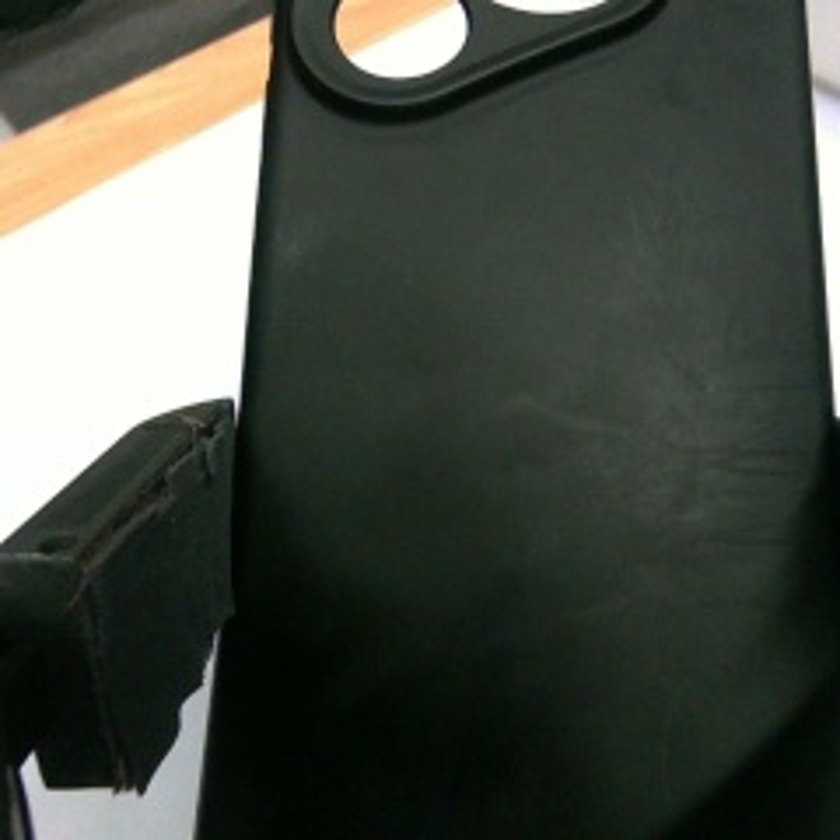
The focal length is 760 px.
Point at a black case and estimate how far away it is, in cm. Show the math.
Position in the image: (537, 649)
Endpoints: (241, 416), (829, 420)
Size in the image = sqrt((829 - 241)^2 + (420 - 416)^2) = 588 px
True size ≈ 6.6 cm
Depth = focal length * true size / size in the image = 760 * 6.6 / 588 = 8.5 cm
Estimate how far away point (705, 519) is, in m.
0.08
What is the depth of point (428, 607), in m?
0.08
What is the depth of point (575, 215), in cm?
9.0
